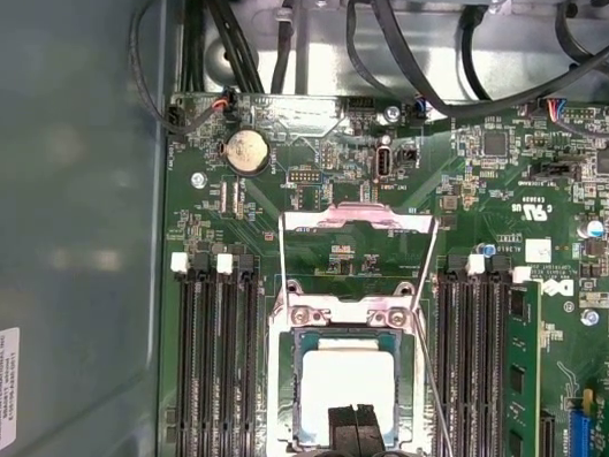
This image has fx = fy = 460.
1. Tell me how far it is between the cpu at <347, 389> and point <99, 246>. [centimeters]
12cm
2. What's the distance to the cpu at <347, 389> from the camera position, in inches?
8in
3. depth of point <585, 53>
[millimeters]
211mm
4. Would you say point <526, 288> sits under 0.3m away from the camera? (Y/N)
Y
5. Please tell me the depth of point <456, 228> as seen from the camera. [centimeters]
22cm
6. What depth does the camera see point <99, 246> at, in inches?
7in
